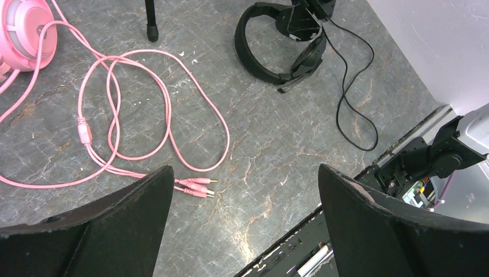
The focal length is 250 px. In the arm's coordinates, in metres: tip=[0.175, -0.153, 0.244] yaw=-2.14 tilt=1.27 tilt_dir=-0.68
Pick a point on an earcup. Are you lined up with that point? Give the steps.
Earcup: at (26, 14)
Where the gripper would land if lowered vertically: (188, 208)
Error right in the picture ≈ -0.210 m
Error up in the picture ≈ 0.196 m
Picture right, in the arm's axes = (cos(yaw), sin(yaw)) = (cos(-2.14), sin(-2.14)) = (-0.539, -0.842)
Picture up, in the arm's axes = (-sin(yaw), cos(yaw)) = (0.842, -0.539)
Move = error right × picture right + error up × picture up = -0.210 × (-0.539, -0.842) + 0.196 × (0.842, -0.539) = (0.278, 0.071) m
New position = tip + move = (0.175, -0.153) + (0.278, 0.071) = (0.453, -0.082) m
Distance to move = √(0.278² + 0.071²) = 0.287 m
Lined up (within 0.02 m)? 0.287 ≥ 0.02, so no
